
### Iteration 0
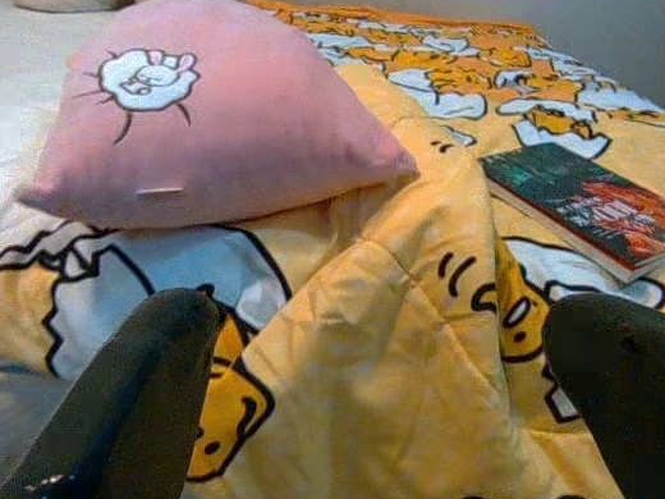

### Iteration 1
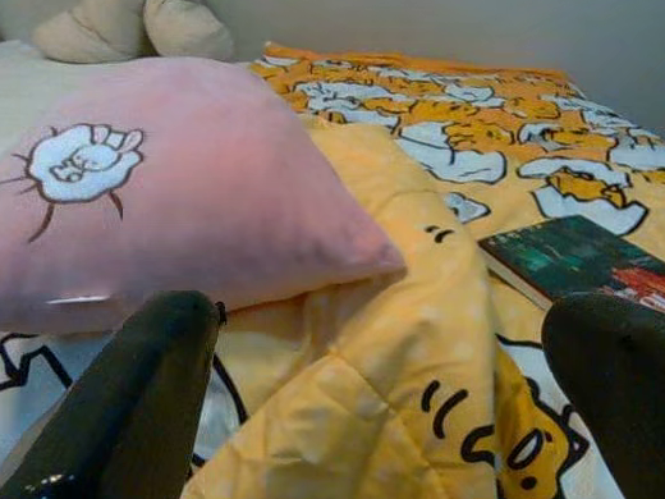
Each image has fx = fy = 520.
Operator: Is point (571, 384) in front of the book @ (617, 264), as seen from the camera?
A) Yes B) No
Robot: A
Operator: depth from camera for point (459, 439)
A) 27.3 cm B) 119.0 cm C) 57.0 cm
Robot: A
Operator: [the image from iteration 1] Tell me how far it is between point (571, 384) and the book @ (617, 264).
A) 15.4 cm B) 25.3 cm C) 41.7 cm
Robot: C
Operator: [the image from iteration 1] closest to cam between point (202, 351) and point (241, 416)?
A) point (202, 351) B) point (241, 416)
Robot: A
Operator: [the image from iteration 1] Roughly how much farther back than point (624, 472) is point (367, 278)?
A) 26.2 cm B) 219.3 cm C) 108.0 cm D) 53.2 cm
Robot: A
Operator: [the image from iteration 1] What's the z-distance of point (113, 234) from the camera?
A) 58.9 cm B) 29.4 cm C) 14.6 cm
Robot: B
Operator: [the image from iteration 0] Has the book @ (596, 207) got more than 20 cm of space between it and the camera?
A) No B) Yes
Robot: B
